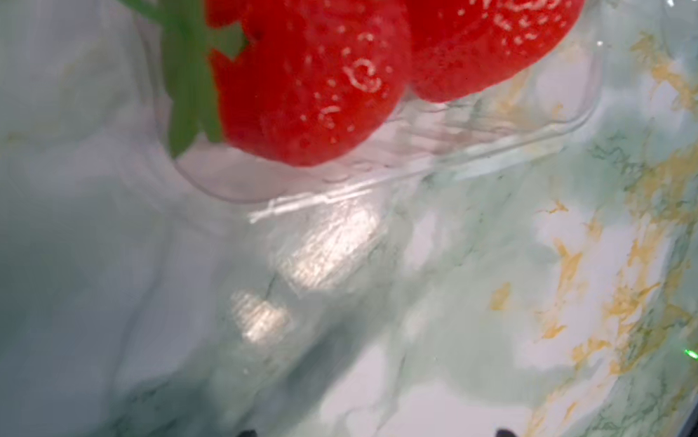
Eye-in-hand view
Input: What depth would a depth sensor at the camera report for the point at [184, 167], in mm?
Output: 94 millimeters.
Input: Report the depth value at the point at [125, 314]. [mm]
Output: 93 millimeters.
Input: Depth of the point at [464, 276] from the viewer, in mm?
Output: 136 millimeters.
